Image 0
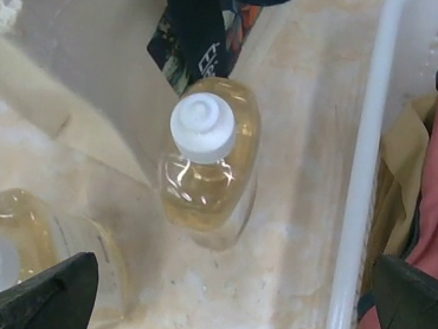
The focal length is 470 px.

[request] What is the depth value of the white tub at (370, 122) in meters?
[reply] 0.290 meters.
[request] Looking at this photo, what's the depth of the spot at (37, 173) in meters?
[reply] 0.409 meters.
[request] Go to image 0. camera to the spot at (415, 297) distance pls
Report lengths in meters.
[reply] 0.107 meters.
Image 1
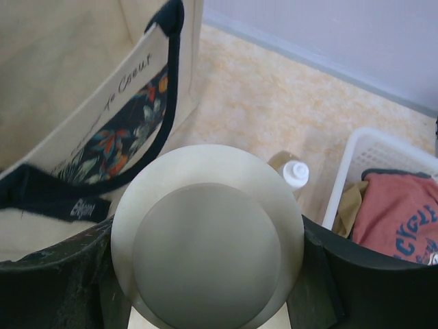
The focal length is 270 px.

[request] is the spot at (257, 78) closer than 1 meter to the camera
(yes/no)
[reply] Yes.
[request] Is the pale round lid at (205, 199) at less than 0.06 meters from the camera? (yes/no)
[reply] No.
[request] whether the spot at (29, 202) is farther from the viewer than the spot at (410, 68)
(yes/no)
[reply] No.
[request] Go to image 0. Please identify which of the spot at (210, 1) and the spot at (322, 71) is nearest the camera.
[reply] The spot at (210, 1).
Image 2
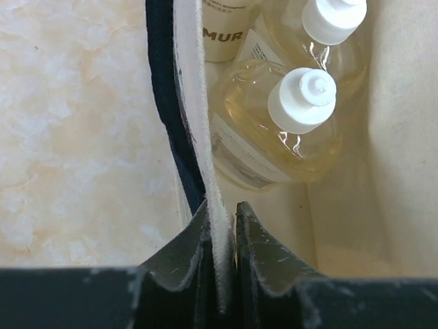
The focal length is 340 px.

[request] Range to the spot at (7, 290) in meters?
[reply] 0.034 meters.
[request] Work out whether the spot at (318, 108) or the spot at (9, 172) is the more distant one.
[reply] The spot at (9, 172).
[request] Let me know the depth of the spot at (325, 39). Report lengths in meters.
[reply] 0.183 meters.
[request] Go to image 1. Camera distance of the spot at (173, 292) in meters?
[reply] 0.085 meters.
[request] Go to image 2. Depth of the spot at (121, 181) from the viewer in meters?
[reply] 0.322 meters.
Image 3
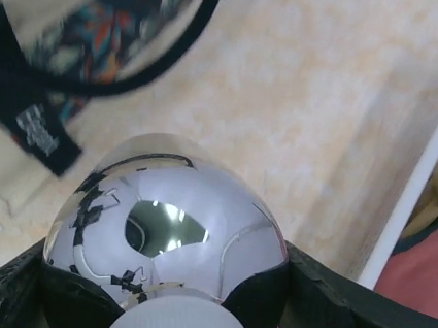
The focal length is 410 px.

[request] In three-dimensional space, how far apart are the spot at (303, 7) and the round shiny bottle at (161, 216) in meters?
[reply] 0.460 meters.
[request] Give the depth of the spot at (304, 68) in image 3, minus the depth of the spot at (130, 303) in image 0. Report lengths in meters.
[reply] 0.111 meters.
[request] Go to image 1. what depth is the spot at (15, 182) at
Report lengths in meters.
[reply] 0.160 meters.
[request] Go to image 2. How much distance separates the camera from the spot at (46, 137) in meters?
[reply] 0.319 meters.
